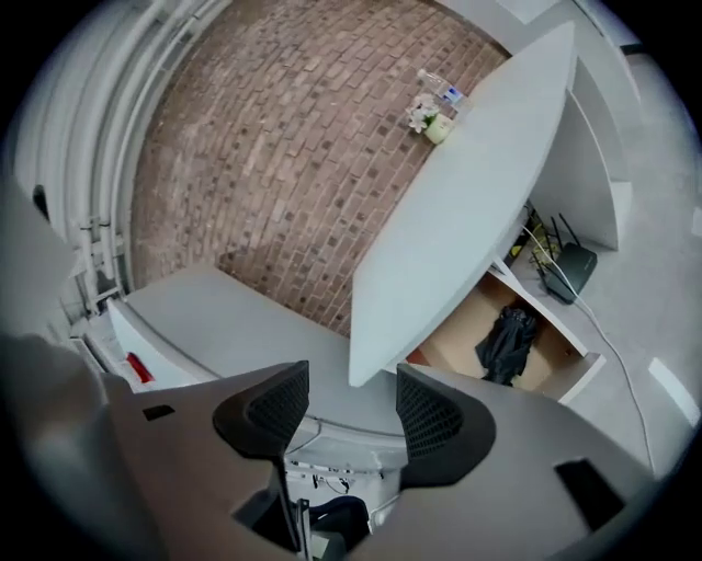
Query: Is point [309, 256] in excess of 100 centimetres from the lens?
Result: no
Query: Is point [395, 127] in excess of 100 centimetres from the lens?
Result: no
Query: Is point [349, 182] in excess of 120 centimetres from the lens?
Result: no
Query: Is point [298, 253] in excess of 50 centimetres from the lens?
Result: yes
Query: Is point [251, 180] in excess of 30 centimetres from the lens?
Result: yes
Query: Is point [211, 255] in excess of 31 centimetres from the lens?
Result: yes
